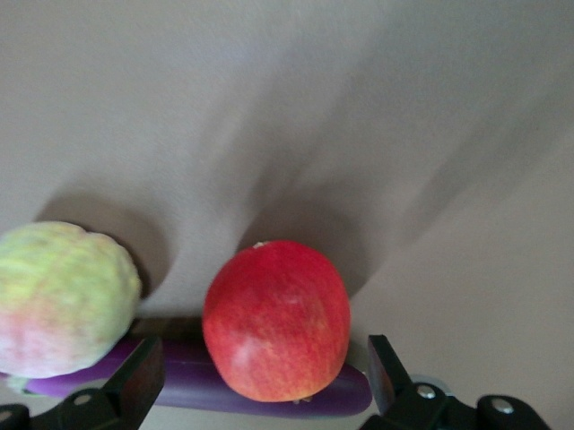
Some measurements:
Operator: From this vantage point, how far off is the purple eggplant seen at <170, 390>, in inches? Reply in plain English.
Robot: About 7.7 in from the camera.
Operator: i need the depth for the peach seen at <63, 296>
Give it in inches. Reply in plain English.
Robot: Maybe 5.9 in.
Operator: Tell me which of point <50, 298> and point <258, 196> is more distant from the lens. Reply in plain English.
Robot: Looks like point <258, 196>.
Operator: Estimate how far the purple eggplant seen at <170, 390> lies from the peach seen at <63, 296> in the physical scene. Give it in inches. Reply in plain English.
Robot: roughly 3.3 in
Operator: What's the range from the camera to point <321, 272>, in inches? Reply in plain English.
Robot: 5.9 in, roughly.
Operator: What's the distance from my viewpoint to point <221, 326>, in inches? Reply in plain English.
Robot: Roughly 5.6 in from the viewpoint.
